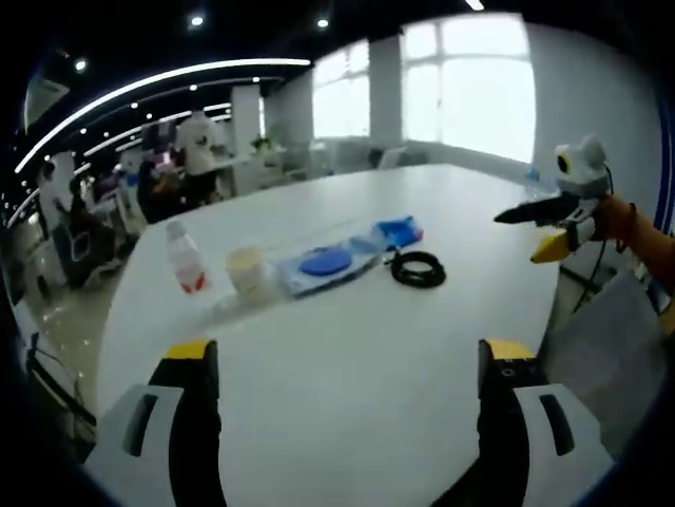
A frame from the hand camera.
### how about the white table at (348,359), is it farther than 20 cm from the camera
yes

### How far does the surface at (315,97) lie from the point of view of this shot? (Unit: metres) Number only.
3.704

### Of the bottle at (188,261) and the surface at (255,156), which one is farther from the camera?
surface at (255,156)

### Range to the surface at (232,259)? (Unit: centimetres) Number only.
34.3

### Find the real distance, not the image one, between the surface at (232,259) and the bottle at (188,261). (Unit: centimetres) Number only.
8.7

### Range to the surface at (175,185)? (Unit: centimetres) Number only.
183.6

